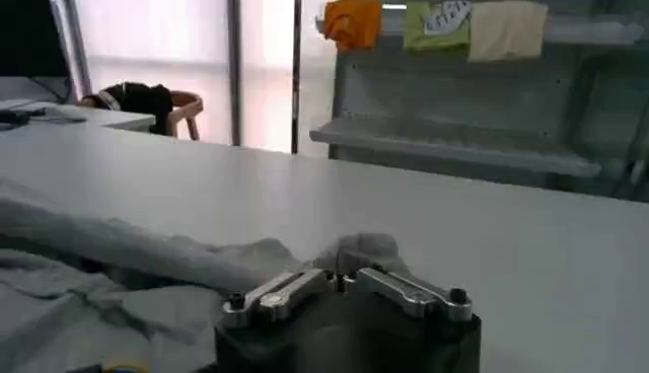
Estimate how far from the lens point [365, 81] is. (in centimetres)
145.6cm
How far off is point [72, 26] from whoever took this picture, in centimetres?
215.2cm
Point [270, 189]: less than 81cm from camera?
Yes
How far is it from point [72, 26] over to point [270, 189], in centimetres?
252.8cm
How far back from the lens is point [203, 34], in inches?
74.8in
